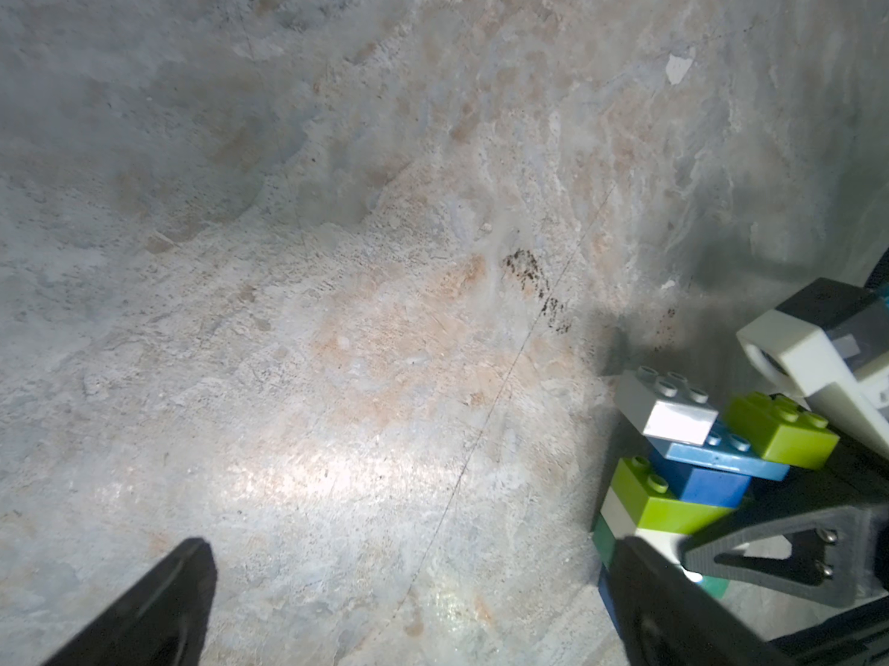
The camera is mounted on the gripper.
Q: I'm aiming for the green block at x=786, y=433: left or right from here?
A: right
Q: How far should I advance the hand so its fingertips are level with the green block at x=786, y=433 in inches? No need to be exact.
A: 4 inches
